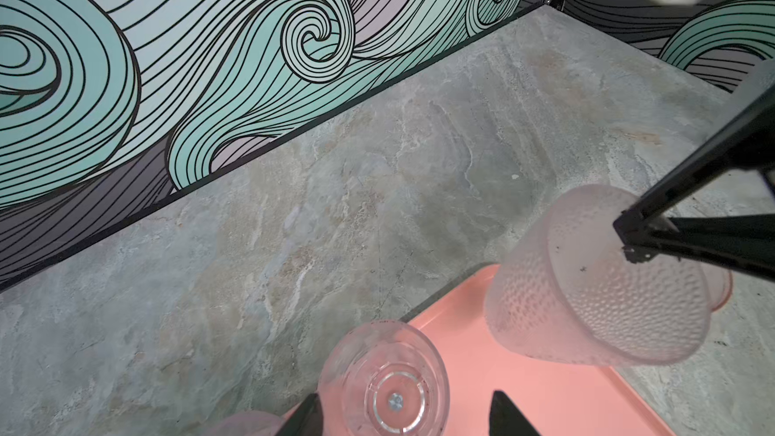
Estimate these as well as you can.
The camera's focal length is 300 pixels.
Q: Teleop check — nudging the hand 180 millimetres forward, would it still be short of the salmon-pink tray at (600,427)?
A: No
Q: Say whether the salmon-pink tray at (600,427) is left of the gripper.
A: No
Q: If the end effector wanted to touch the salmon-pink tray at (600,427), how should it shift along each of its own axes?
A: Right 157 millimetres, down 152 millimetres, forward 84 millimetres
